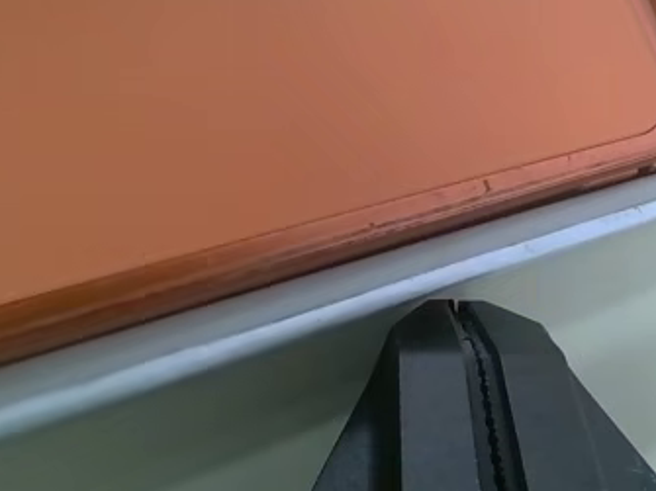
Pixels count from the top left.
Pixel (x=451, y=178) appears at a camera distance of 0.086 m.
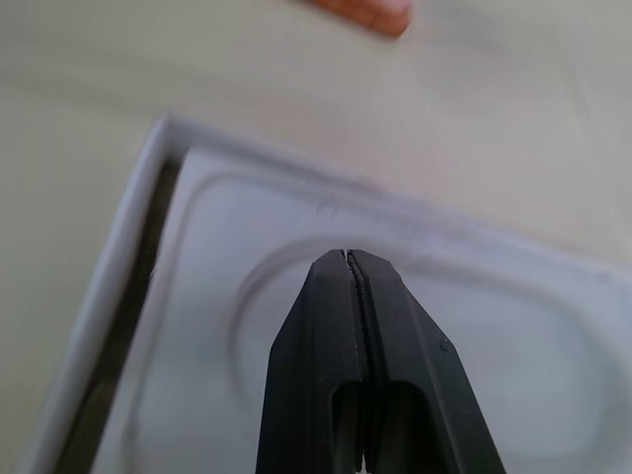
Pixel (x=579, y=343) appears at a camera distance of 0.127 m.
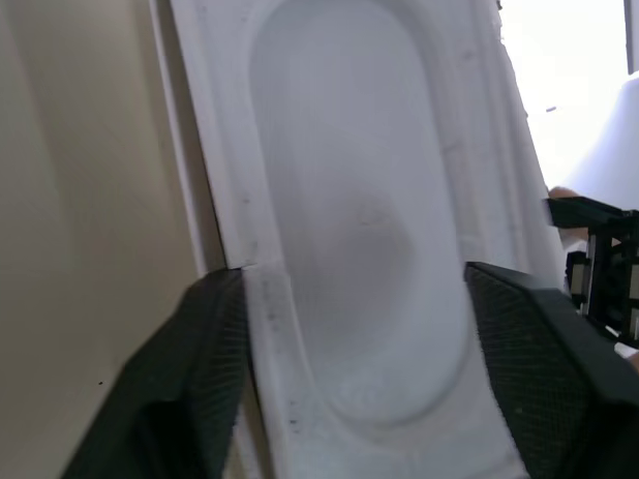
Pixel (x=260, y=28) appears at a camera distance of 0.105 m.
